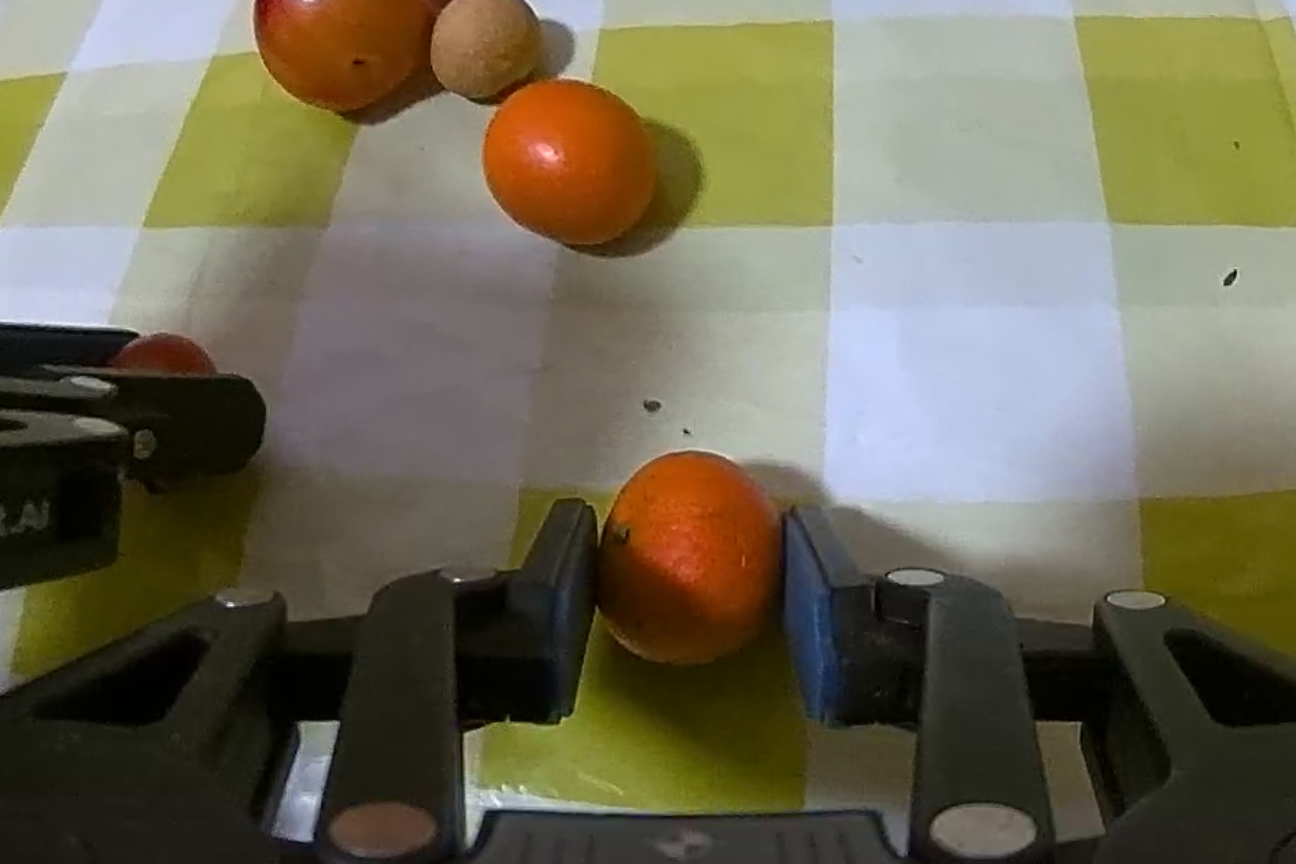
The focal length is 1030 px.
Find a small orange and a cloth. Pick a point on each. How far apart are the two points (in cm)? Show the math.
Small orange: at (690, 528), depth: about 13.0 cm
Cloth: at (1224, 183), depth: about 19.2 cm
Difference across the image: about 12.4 cm
Depth difference = 19.2 - 13.0 = 6.2 cm
Total distance = sqrt(difference across the image^2 + depth difference^2) = sqrt(12.4^2 + 6.2^2) = 13.9 cm
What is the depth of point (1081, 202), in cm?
19.6
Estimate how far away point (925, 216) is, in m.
0.201
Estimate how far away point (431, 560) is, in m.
0.181
